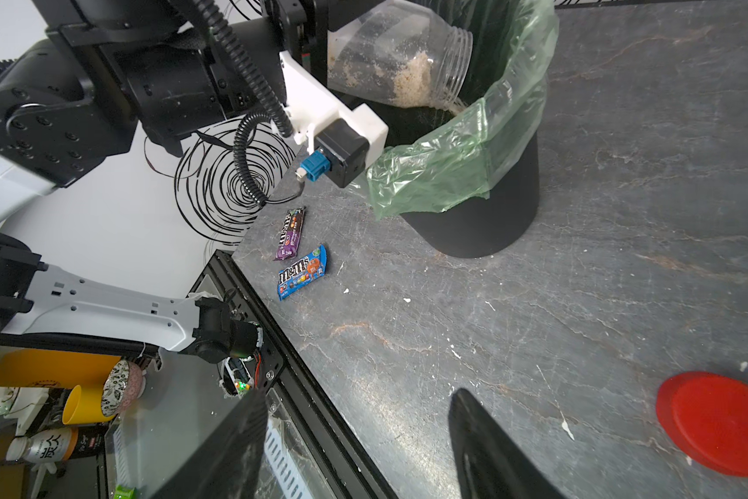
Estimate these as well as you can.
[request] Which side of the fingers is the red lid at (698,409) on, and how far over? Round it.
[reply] 28 centimetres right
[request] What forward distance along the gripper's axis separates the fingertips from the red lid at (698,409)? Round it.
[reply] 9 centimetres
